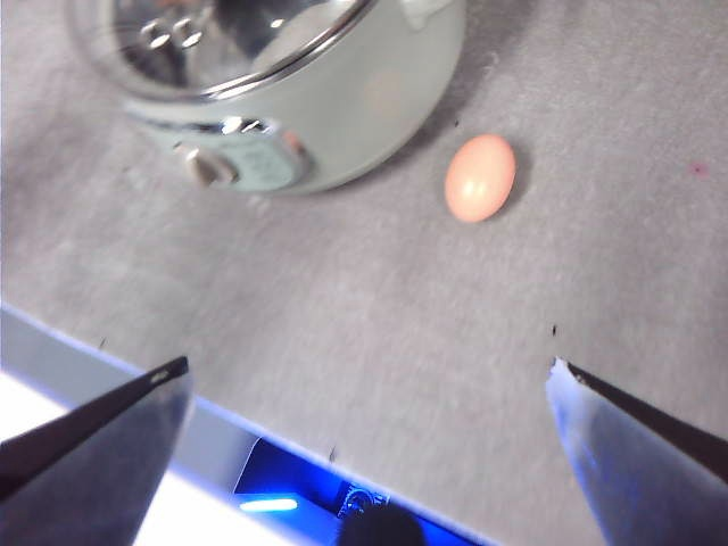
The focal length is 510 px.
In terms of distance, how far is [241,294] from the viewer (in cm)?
39.3

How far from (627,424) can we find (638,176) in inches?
10.91

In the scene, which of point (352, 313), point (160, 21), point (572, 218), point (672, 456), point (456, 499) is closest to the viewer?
point (672, 456)

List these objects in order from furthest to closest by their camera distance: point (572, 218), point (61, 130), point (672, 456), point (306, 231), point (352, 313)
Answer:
1. point (61, 130)
2. point (306, 231)
3. point (352, 313)
4. point (572, 218)
5. point (672, 456)

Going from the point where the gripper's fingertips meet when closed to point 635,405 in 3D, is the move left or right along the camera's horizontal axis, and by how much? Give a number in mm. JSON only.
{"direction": "right", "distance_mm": 54}

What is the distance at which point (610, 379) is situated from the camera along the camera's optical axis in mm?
300

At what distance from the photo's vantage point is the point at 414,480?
317mm

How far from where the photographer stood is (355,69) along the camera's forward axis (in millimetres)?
282

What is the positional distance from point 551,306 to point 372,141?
0.155 meters

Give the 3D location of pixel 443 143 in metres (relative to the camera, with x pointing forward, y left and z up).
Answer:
(0.379, -0.052, 0.094)

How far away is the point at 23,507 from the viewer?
0.227 ft

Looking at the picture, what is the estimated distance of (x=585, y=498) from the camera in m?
0.108

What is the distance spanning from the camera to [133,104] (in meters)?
0.303

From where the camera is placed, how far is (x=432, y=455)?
1.044 feet

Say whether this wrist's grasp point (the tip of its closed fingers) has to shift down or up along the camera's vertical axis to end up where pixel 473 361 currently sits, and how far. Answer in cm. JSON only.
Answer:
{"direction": "down", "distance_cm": 3.2}

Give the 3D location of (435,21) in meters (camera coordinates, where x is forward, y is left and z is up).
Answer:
(0.302, -0.036, 0.147)

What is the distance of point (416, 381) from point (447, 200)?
121 mm

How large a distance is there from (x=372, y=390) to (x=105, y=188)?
31.6cm

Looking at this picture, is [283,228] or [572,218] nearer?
[572,218]

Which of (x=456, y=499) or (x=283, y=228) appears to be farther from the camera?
(x=283, y=228)

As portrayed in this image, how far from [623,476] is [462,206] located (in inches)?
9.75

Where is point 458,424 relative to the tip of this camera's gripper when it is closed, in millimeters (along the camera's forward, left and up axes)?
(185, -53, -70)

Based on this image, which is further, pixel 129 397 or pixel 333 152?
pixel 333 152

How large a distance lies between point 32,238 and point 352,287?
32.4 cm

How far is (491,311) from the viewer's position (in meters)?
0.332

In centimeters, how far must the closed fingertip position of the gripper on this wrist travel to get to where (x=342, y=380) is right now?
22.2

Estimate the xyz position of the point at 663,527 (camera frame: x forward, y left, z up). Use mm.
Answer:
(85, -48, -43)
